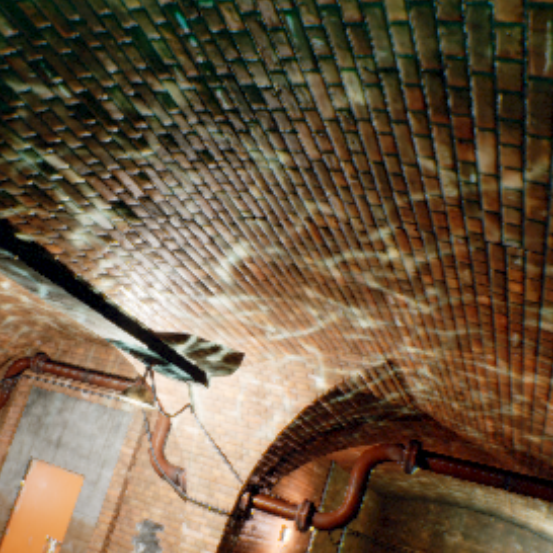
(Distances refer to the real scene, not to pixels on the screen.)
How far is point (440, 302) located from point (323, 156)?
5.54 feet

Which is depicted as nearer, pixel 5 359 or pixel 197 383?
pixel 197 383

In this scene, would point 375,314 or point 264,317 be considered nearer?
point 375,314

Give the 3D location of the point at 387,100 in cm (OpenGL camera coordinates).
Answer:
(41, 67, -276)

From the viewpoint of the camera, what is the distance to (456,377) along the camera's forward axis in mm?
6034

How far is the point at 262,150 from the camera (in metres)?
3.35

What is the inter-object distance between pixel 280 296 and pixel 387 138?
7.87ft

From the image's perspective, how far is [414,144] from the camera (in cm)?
298

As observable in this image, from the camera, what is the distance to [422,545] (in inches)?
643

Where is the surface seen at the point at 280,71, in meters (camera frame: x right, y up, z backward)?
(-0.01, 0.80, -2.77)

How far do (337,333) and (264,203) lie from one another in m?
2.20

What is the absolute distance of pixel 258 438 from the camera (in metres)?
7.55

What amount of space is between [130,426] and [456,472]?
423 cm

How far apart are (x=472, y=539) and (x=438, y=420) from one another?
9.86 m

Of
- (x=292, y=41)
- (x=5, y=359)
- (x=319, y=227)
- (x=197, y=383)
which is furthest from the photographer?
(x=5, y=359)

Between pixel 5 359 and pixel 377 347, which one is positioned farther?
pixel 5 359

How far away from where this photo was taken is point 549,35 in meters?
2.20

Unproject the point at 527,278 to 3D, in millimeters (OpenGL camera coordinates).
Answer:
(1286, -44, -3730)

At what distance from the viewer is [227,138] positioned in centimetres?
331

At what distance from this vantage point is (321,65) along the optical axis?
2677 mm

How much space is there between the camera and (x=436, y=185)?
3221 millimetres

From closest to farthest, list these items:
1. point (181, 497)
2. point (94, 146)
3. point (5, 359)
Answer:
point (94, 146)
point (181, 497)
point (5, 359)

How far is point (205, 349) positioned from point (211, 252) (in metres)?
2.29
